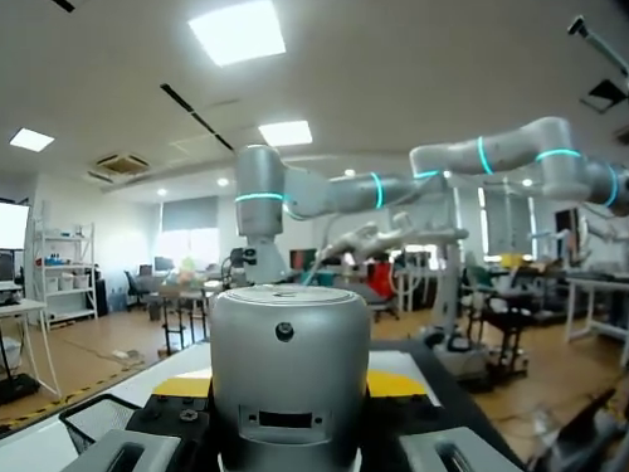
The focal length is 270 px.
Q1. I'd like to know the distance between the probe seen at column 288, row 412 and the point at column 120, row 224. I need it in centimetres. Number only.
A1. 595.1

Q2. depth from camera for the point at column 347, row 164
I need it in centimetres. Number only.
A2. 425.3

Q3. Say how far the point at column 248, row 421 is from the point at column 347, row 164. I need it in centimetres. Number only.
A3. 440.5

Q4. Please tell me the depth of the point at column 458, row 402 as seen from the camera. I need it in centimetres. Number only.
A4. 34.0

